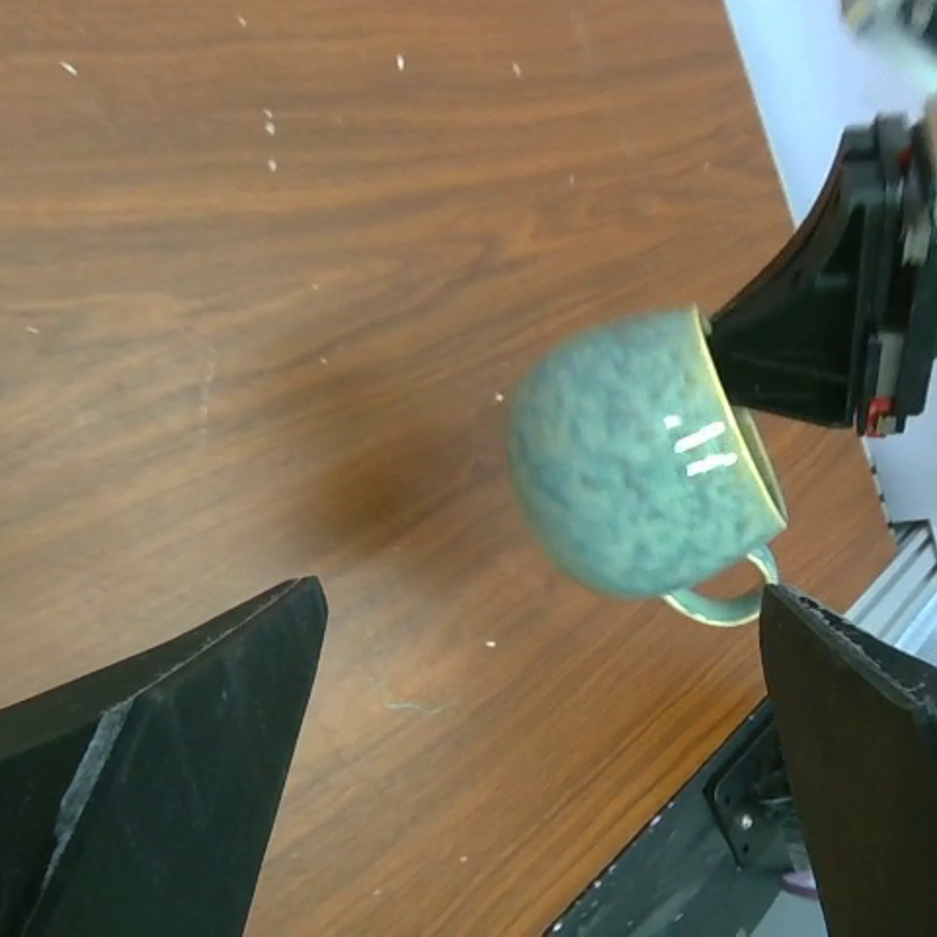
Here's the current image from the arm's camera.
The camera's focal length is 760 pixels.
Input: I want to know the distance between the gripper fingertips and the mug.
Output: About 109 millimeters
